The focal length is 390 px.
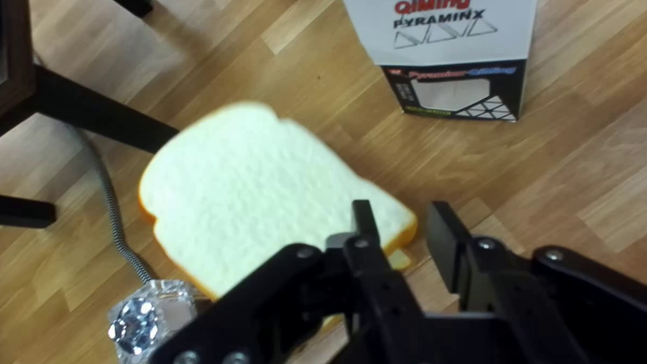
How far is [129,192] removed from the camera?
14.18 inches

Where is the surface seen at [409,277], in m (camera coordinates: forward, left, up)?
(0.248, -0.054, -0.060)

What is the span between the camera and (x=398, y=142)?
0.884 feet

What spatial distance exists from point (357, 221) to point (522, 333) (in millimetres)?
76

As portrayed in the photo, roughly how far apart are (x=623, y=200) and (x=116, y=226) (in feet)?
1.22

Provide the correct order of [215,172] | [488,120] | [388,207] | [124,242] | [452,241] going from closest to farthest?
[452,241] < [388,207] < [215,172] < [488,120] < [124,242]

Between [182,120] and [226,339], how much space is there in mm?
298

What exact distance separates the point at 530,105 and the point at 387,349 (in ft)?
0.71

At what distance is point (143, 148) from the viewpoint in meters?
0.32

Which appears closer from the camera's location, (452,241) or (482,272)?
(482,272)

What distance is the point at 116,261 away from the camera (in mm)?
348

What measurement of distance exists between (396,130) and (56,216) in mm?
342

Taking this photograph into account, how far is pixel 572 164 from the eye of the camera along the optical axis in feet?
0.74

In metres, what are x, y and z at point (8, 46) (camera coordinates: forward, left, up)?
(0.212, 0.167, 0.072)

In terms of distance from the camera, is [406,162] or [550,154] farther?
[406,162]

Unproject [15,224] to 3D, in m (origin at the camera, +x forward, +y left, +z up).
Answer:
(0.372, 0.285, -0.039)

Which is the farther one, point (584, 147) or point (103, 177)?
point (103, 177)

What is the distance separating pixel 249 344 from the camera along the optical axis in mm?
87

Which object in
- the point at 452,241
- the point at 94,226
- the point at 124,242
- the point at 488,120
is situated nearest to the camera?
the point at 452,241

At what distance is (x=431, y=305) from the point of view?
0.24 metres

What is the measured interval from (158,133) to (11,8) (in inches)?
4.80

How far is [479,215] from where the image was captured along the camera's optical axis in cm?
24.0

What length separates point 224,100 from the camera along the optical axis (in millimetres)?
337
